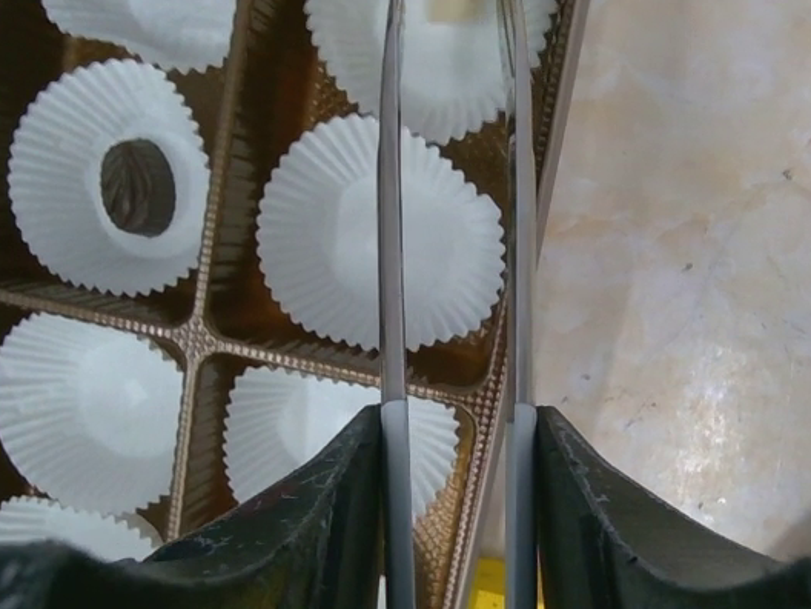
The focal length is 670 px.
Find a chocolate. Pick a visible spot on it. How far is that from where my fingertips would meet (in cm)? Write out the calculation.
Where the fingertips would meet: at (463, 419), depth ≈ 14.9 cm
Chocolate: at (139, 188), depth ≈ 24.4 cm
Ahead = object depth - fingertip depth = 24.4 - 14.9 = 9.5 cm
Right of the fingertips ≈ -12.3 cm
Down from the fingertips ≈ -7.2 cm
Straight-line distance = √(ahead² + right² + down²) = √(9.5² + (-12.3)² + (-7.2)²) = 17.1 cm
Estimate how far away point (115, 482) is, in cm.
25.1
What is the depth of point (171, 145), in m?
0.243
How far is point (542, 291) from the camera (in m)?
0.248
